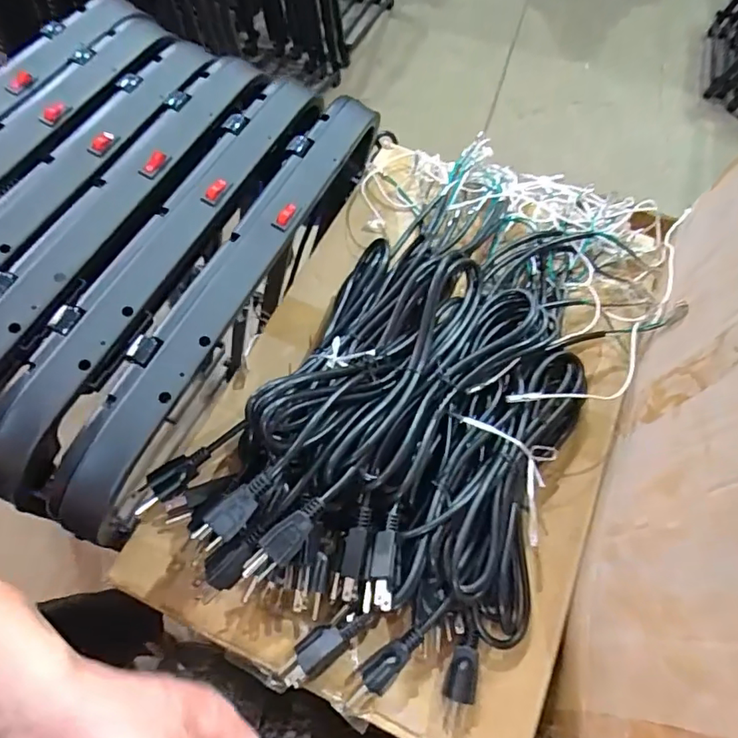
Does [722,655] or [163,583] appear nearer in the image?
[722,655]

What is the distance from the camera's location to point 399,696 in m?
0.392

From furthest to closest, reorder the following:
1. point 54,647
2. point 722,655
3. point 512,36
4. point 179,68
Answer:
point 512,36 → point 179,68 → point 54,647 → point 722,655

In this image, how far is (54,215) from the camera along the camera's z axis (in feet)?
1.471

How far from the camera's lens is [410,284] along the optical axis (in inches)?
18.58

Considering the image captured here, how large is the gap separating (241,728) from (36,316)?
12.74 inches

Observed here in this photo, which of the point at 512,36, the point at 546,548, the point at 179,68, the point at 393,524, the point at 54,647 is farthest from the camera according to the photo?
the point at 512,36

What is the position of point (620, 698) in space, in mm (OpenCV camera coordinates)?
(157, 205, 331)

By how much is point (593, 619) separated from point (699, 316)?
0.817 feet

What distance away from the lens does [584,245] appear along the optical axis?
1.833 feet

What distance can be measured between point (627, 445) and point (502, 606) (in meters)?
0.173

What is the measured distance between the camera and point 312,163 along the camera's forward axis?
475 mm

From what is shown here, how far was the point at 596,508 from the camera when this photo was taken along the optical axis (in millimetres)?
448

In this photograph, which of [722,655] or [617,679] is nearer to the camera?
[722,655]

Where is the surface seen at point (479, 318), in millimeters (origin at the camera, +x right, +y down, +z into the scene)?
(99, -45, 474)

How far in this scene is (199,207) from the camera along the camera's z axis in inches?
17.80

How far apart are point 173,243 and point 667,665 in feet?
1.472

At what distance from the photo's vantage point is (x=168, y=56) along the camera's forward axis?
0.536 metres

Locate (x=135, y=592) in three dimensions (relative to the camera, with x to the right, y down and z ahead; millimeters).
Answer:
(-181, 174, 412)

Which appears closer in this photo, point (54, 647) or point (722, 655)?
point (722, 655)

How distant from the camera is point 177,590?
414mm

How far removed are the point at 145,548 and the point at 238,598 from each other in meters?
0.085

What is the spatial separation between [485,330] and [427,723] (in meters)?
0.312
